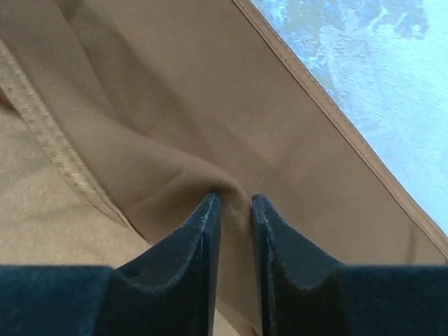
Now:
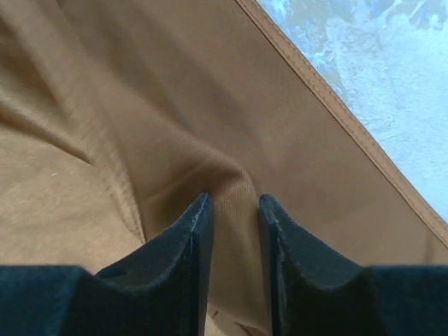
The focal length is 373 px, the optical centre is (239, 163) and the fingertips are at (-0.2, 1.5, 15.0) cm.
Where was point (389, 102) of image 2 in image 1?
[376, 103]
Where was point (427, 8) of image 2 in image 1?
[409, 19]
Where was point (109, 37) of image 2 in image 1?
[121, 38]
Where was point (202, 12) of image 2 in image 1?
[207, 17]
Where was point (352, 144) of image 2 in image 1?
[343, 142]
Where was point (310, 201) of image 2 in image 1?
[303, 196]
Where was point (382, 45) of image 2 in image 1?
[370, 51]
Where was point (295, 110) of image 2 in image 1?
[291, 109]
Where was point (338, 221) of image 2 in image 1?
[330, 215]
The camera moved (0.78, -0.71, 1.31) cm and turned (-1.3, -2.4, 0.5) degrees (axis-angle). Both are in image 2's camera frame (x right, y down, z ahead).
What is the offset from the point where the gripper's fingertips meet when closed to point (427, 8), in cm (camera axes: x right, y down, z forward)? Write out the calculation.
Same point in image 1: (409, 19)
Lens distortion: small
With the camera's turn undone = (409, 19) rotated by (1.3, 2.4, -0.5) degrees = (429, 5)
Shift in y = 5 - 8 = -3 px, too small to triangulate
Estimated depth ≈ 18.5 cm
Right of the camera = (x - centre x) * depth / focal length = (427 - 239) * 18.5 / 373 = 9.3 cm
Down from the camera = (y - centre y) * depth / focal length = (8 - 163) * 18.5 / 373 = -7.7 cm
Offset = (right, down, depth) - fingertips = (9.3, -7.7, 18.5) - (-0.2, 1.5, 15.0) = (9.5, -9.2, 3.5) cm
Between the fingers? no
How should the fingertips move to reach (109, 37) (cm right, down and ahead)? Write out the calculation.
Same point in image 1: (121, 38)
Lens distortion: small
With the camera's turn undone = (121, 38) rotated by (1.3, 2.4, -0.5) degrees = (136, 31)
Shift in x = 136 - 109 = 27 px
Pixels from centre = 136 - 239 = -103 px
Depth = (focal length * move right - pixels from centre * move ahead) / shift = (373 * 0.78 - (-103) * 1.31) / 27 = (290.94 - (-134.93)) / 27 = 425.87 / 27 = 15.8 cm
Right of the camera = (x - centre x) * depth / focal length = (109 - 239) * 15.8 / 373 = -5.5 cm
Down from the camera = (y - centre y) * depth / focal length = (37 - 163) * 15.8 / 373 = -5.3 cm
Offset = (right, down, depth) - fingertips = (-5.5, -5.3, 15.8) - (-0.2, 1.5, 15.0) = (-5.3, -6.8, 0.8) cm
Between the fingers? no
